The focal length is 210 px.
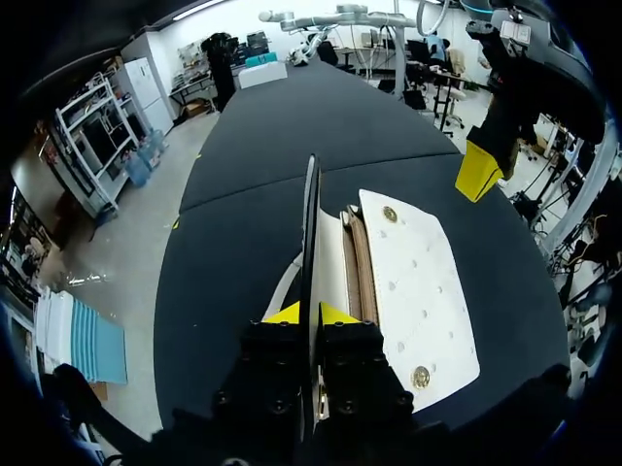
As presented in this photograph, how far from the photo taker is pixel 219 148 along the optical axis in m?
0.54

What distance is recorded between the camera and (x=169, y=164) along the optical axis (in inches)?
94.05

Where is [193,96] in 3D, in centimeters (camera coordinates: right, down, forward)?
(-277.9, -322.1, 352.8)

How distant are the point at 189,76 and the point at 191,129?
1.78 metres

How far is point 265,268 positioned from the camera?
0.928ft

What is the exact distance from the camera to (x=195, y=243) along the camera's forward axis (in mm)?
330

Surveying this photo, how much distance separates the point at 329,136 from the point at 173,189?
2.20m

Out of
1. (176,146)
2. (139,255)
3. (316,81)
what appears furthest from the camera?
(176,146)

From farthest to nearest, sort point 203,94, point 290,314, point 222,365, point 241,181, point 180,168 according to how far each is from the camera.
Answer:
point 203,94 → point 180,168 → point 241,181 → point 222,365 → point 290,314

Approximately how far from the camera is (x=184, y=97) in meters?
3.44

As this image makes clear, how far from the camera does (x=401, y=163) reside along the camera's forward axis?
1.250ft

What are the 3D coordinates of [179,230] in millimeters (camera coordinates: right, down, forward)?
(-265, -2, 356)

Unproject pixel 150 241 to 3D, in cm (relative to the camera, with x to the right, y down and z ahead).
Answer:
(-151.5, 9.1, 151.1)

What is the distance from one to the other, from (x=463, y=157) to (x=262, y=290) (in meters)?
0.52

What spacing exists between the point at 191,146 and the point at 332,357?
3.42 meters

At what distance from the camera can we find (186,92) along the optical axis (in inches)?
132.67

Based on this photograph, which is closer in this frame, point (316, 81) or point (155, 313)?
point (155, 313)

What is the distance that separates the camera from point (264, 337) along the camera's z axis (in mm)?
78

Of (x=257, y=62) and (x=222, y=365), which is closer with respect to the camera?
(x=222, y=365)

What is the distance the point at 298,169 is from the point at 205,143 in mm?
420

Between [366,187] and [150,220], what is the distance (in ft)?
7.35

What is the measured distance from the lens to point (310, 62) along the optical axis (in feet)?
5.11

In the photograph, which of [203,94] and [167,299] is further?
[203,94]
